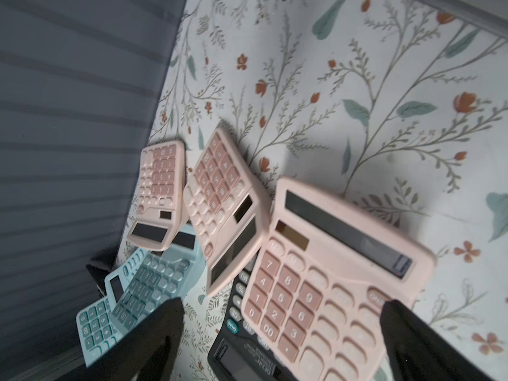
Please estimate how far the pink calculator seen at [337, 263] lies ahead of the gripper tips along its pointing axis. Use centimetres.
5.9 cm

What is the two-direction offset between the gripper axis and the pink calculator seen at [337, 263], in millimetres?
39 mm to the right; 31 mm down

